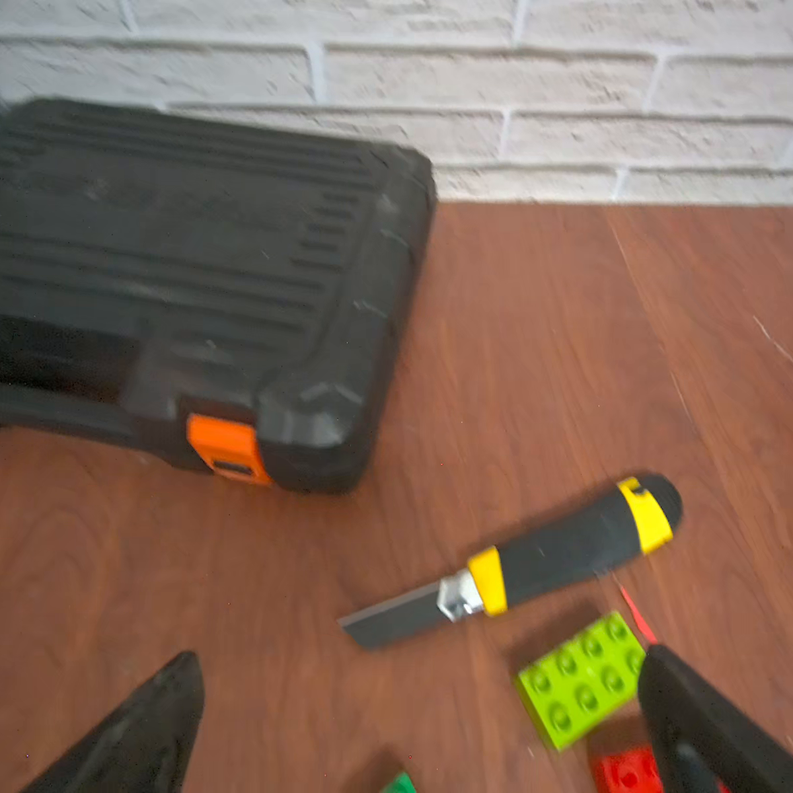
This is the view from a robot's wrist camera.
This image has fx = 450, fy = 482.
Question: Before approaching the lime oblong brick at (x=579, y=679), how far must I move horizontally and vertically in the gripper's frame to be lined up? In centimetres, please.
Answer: 7.6 cm right, 12.3 cm down.

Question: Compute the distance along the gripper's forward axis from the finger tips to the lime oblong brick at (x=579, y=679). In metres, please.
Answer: Approx. 0.077 m.

